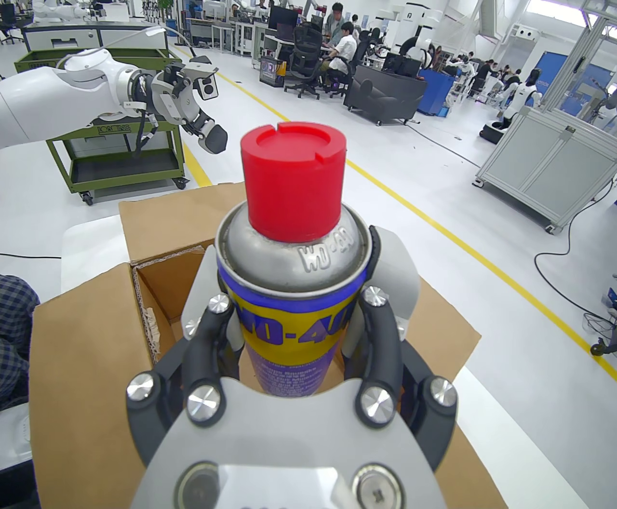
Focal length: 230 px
<question>Give the depth of the green cart @ (121, 159) relative to the camera. Use metres.</question>
<answer>1.431</answer>
<question>Would a 0.016 m slot accommodate the red cap @ (294, 184) widthwise?</question>
<answer>no</answer>
<question>How far off is the red cap @ (294, 184) from whoever took this picture? Use metres.</question>
<answer>0.063</answer>
